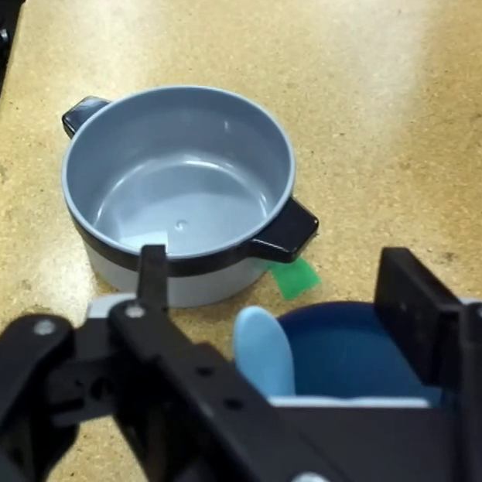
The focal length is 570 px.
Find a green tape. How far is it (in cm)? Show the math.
Location: (295, 275)
Endpoints: (277, 284), (311, 267)
Apparent size = sqrt((311 - 277)^2 + (284 - 267)^2) = 38 px
True size: about 2.2 cm
Depth = focal length * true size / apparent size = 570 * 2.2 / 38 = 33.0 cm
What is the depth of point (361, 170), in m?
0.37
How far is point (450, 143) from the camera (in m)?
0.38
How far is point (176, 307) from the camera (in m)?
0.31
